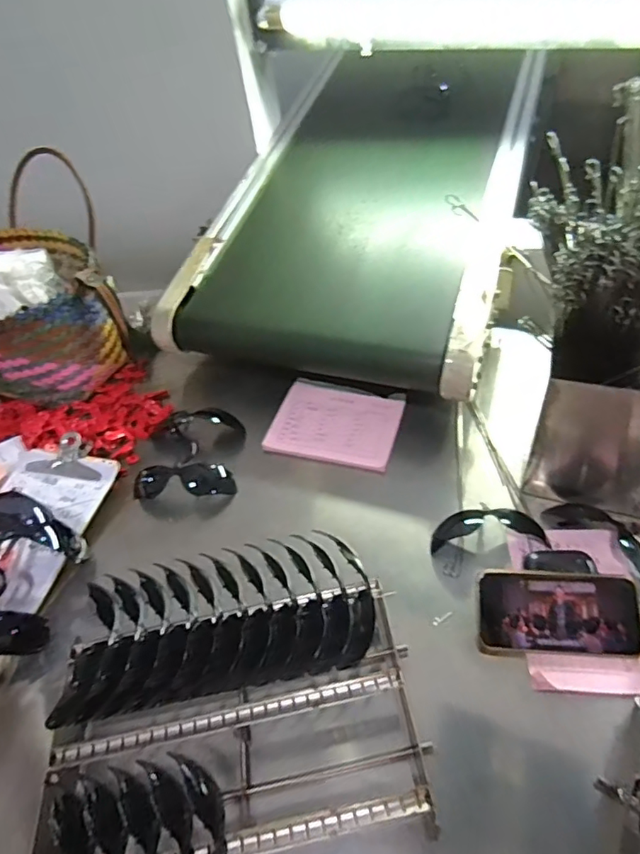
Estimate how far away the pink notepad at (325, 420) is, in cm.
78.1
